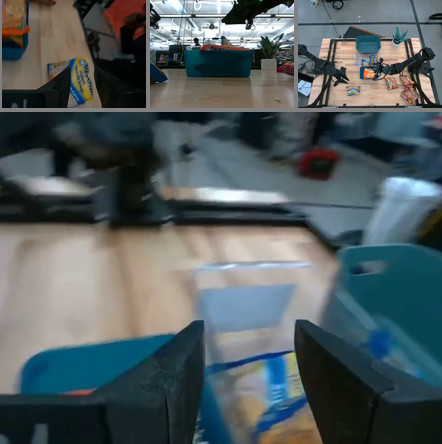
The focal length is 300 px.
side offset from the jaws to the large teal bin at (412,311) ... right 0.246 m
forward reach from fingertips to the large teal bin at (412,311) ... 0.276 m
